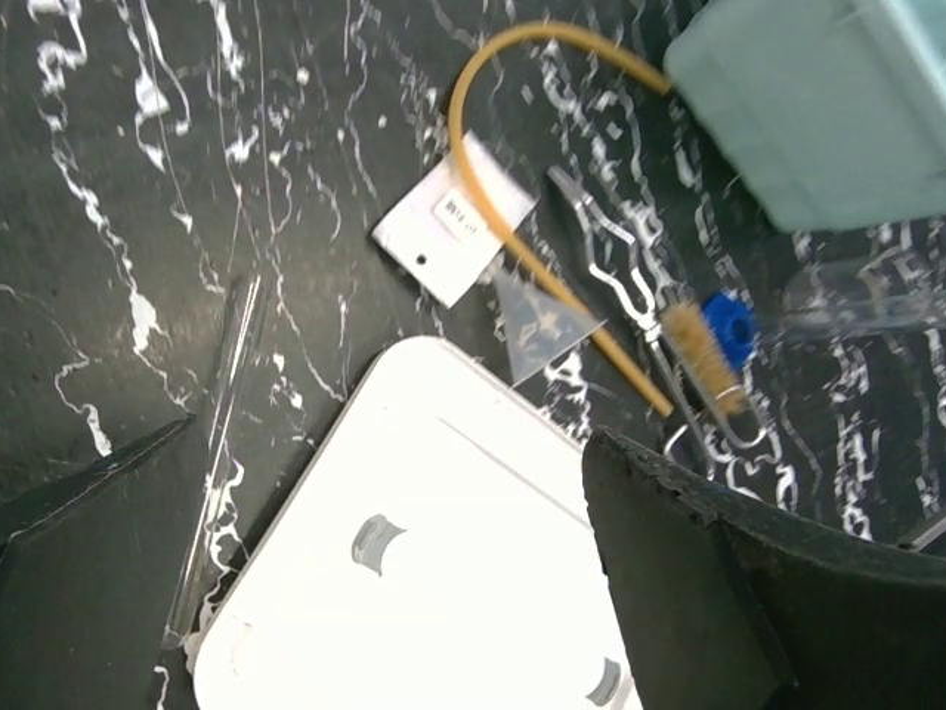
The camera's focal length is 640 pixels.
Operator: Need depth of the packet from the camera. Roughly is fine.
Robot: Approx. 35 cm
